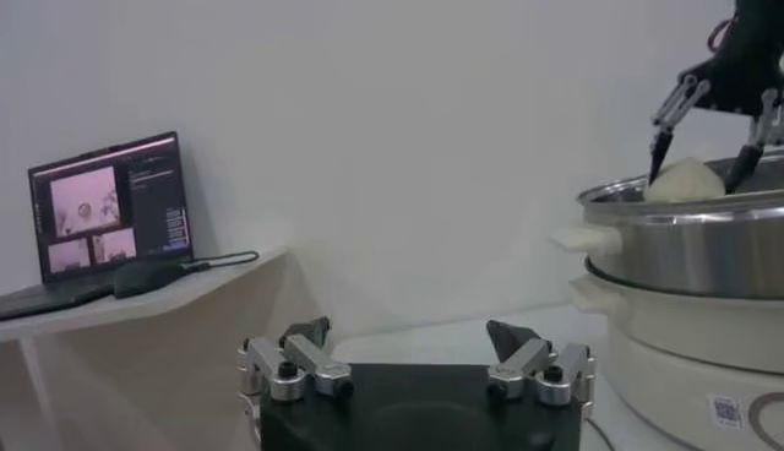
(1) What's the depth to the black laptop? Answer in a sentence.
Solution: The camera is 31.5 inches from the black laptop.
